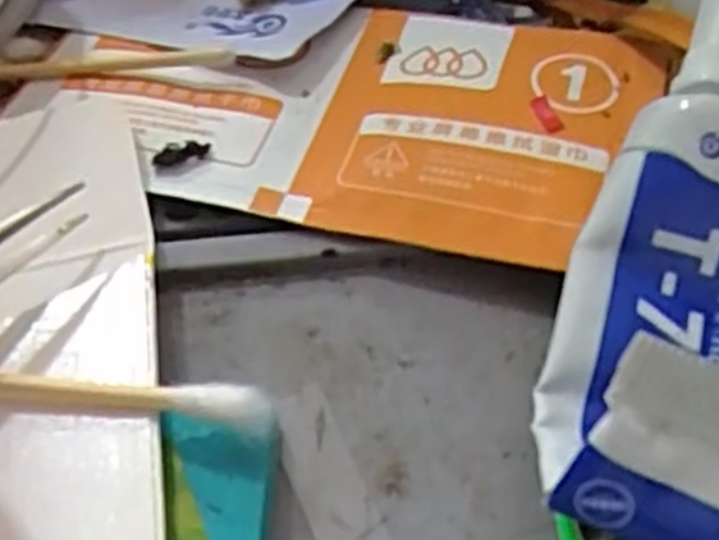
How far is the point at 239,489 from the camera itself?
113 millimetres

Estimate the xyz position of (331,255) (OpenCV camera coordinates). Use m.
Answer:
(-0.004, -0.002, 0.137)

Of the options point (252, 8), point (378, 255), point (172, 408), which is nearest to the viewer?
point (172, 408)

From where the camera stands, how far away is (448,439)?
12.2 cm

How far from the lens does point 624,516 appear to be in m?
0.092

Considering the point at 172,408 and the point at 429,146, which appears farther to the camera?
the point at 429,146

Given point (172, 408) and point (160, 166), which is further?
point (160, 166)

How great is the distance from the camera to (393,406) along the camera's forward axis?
12.5cm

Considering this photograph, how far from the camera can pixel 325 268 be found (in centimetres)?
13.7

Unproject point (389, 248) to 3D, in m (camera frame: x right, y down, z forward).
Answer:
(0.004, -0.003, 0.137)

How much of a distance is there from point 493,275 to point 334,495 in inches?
1.45

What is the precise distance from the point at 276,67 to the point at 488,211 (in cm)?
4.4

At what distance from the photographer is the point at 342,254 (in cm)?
13.7

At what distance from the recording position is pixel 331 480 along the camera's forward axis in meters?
0.119

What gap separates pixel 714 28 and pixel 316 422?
0.076m

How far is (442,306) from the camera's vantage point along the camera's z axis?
0.439ft

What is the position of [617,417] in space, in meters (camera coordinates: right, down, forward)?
(0.024, 0.014, 0.089)

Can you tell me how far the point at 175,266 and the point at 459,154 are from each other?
0.144 ft

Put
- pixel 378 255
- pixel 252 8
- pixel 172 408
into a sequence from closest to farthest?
pixel 172 408
pixel 378 255
pixel 252 8

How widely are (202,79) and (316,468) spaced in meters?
0.069

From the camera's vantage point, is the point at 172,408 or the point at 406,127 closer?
the point at 172,408

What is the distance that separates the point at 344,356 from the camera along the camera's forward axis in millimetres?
129
